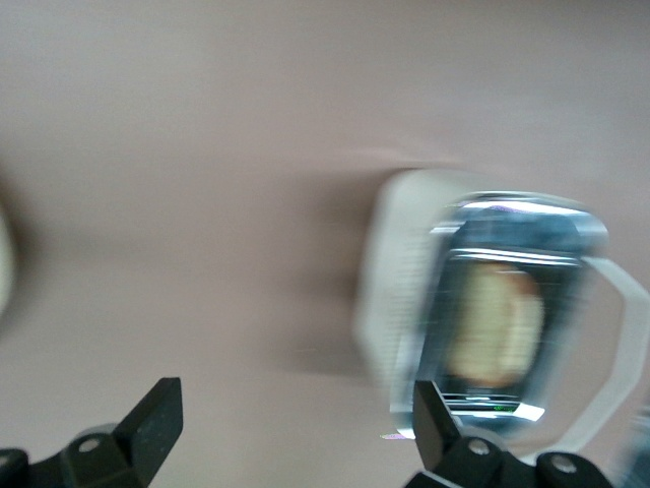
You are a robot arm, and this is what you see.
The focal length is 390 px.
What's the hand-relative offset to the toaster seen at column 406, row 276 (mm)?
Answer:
90 mm right, 5 mm up and 220 mm forward
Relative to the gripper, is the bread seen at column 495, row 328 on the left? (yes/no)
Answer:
no
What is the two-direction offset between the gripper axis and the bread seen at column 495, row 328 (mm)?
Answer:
165 mm right and 38 mm down
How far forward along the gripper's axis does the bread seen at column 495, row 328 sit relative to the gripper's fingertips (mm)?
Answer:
around 187 mm
